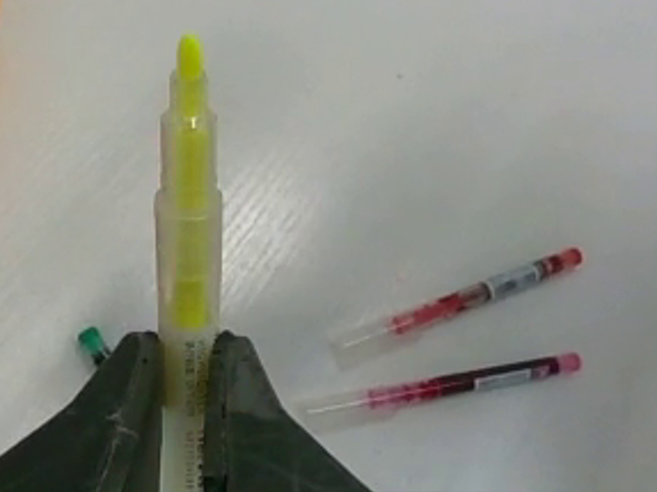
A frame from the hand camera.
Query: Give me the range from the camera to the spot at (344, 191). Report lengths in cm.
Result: 44.6 centimetres.
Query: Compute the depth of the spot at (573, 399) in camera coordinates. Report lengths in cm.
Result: 44.3 centimetres.
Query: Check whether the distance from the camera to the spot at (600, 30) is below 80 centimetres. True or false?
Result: True.
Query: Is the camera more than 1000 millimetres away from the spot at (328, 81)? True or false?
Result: False.
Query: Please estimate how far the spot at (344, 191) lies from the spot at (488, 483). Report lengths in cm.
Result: 15.3 centimetres.
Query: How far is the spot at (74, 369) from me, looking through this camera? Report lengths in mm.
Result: 373 millimetres.
